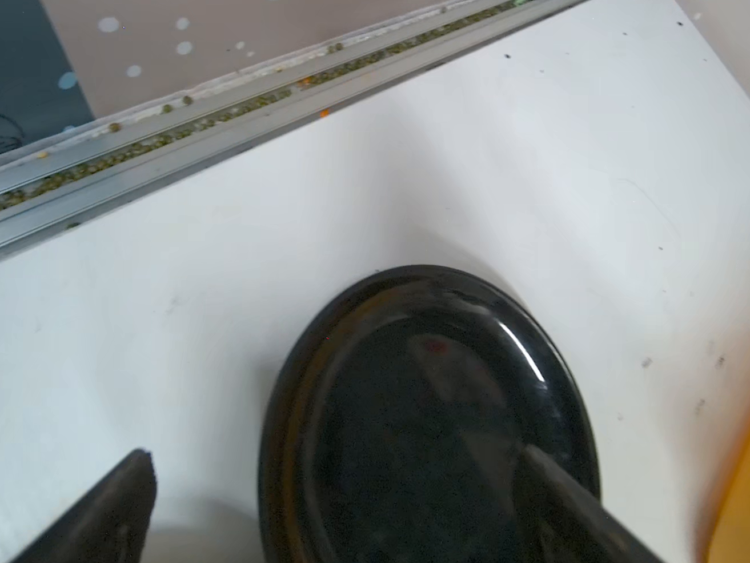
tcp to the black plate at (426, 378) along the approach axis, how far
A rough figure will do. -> 6 cm
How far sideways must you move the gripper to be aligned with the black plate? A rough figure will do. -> 4 cm right
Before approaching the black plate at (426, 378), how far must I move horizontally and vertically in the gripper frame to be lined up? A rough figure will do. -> 4 cm right and 4 cm down
